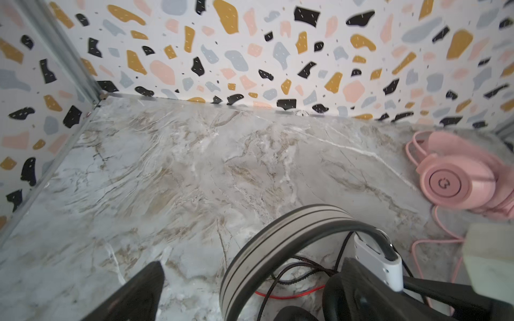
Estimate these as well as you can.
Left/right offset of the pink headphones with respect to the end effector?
Right by 383 millimetres
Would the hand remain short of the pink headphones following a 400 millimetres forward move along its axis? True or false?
False
